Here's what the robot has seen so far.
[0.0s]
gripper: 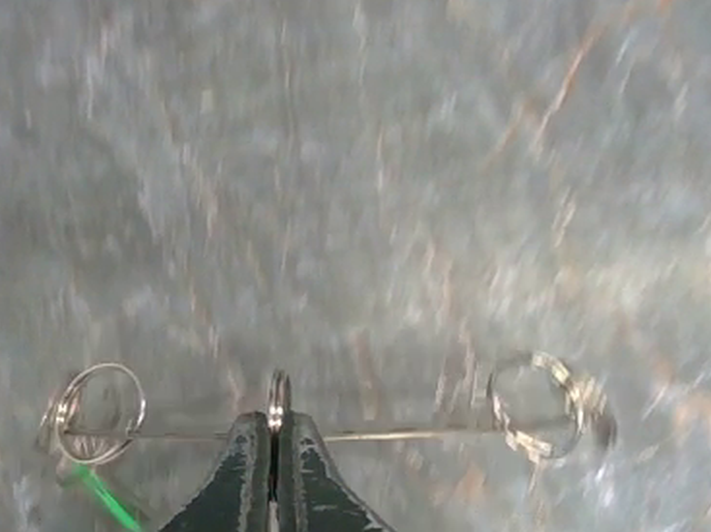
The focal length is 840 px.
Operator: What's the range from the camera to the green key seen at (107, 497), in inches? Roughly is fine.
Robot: Around 12 in.
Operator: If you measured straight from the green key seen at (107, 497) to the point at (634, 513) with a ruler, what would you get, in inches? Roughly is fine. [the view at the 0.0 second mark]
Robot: Straight line: 7 in.
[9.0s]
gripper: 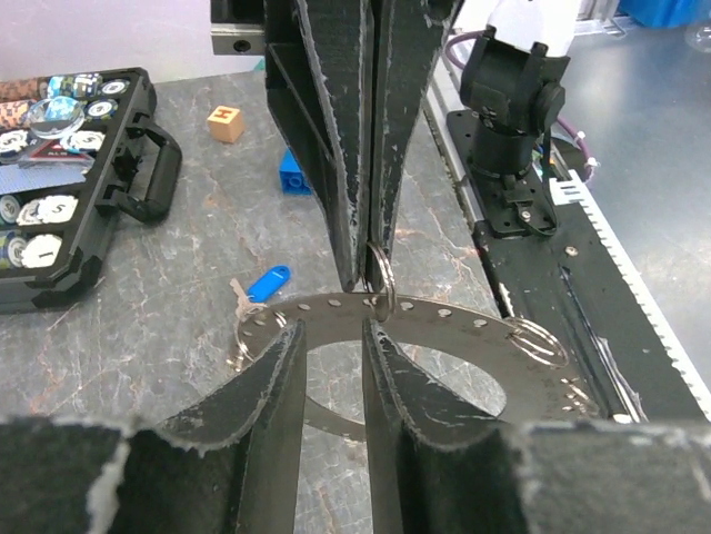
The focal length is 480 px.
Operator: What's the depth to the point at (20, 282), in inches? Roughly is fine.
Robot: 16 in from the camera.
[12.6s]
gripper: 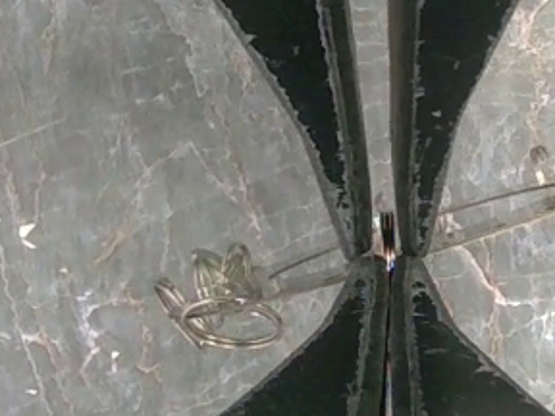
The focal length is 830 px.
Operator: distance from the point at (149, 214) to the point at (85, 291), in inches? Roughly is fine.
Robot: Close to 2 in.
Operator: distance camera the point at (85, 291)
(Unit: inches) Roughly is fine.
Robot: Approximately 16 in.
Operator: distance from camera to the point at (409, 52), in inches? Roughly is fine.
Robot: 4 in, roughly.
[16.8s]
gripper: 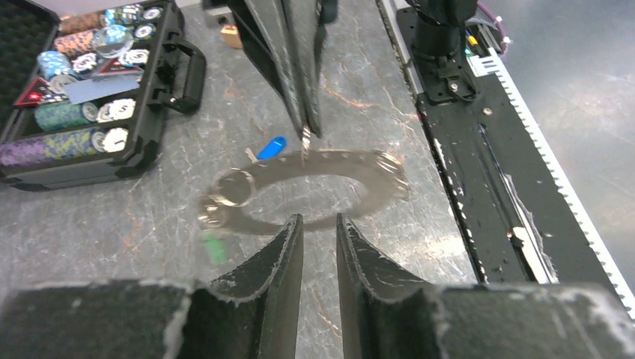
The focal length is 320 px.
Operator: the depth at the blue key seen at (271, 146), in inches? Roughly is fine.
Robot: That's 17 in.
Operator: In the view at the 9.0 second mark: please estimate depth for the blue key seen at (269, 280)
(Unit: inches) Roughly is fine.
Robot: Estimated at 18 in.
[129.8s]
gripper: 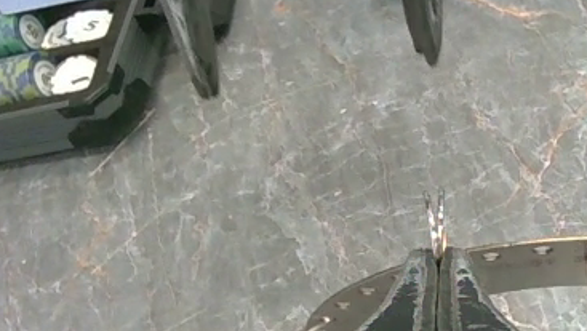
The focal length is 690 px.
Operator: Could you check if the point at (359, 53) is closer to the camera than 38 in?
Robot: yes
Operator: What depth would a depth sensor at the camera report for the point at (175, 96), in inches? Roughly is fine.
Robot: That's 23 in.
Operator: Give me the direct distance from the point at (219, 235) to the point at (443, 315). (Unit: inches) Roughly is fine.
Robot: 15 in
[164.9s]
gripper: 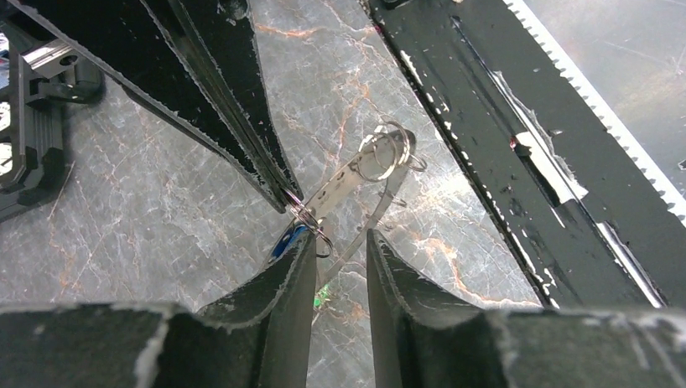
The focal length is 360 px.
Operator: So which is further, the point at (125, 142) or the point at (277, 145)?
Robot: The point at (125, 142) is the more distant one.
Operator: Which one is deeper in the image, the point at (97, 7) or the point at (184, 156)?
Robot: The point at (184, 156) is more distant.
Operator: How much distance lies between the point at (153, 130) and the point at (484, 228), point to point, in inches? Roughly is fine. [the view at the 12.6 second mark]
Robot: It's about 6 in.
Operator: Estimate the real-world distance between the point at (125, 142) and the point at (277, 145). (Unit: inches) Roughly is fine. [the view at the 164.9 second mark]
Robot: About 14 in, straight-line.
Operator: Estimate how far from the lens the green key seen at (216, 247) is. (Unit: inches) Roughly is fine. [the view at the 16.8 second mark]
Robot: I'd say 15 in.
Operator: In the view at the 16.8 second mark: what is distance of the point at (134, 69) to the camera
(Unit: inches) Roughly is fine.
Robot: Maybe 19 in.
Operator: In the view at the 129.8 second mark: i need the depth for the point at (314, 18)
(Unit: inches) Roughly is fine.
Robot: I'd estimate 23 in.
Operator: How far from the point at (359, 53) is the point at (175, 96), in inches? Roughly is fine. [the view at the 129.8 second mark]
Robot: Looks like 6 in.
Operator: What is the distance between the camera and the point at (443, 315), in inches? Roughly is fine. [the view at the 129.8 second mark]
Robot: About 4 in.
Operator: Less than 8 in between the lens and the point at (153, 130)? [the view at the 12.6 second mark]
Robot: no
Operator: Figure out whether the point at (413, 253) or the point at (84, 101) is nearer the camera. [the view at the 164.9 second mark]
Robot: The point at (413, 253) is closer.
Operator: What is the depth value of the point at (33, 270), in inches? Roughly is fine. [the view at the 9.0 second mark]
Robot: I'd estimate 16 in.
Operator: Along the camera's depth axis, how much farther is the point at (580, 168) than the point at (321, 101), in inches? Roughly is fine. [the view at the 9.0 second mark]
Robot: I'd say 16 in.
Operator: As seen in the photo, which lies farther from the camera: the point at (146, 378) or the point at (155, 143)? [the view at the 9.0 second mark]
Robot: It would be the point at (155, 143).
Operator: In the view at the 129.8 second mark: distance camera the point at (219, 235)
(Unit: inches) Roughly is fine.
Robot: About 19 in from the camera.
